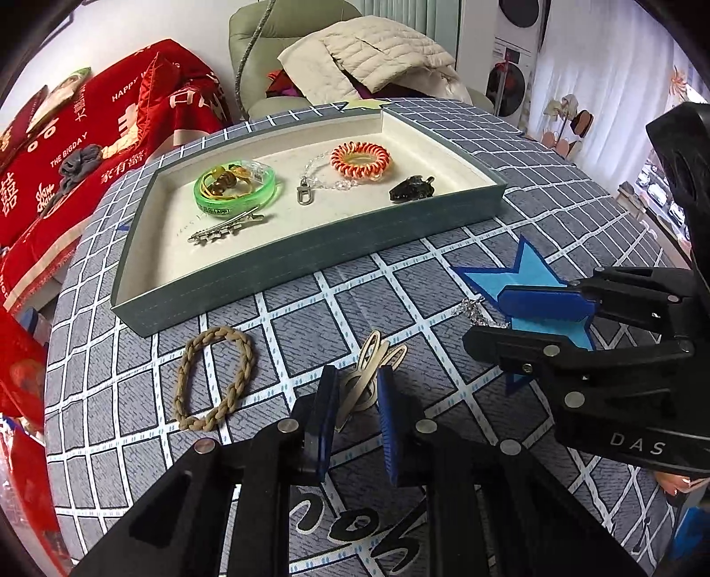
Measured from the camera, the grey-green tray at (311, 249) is 6 in away.
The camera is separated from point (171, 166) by 9 in.
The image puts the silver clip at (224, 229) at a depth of 7 in.
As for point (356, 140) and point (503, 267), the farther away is point (356, 140).
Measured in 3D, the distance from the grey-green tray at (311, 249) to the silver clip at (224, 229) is 3 in.
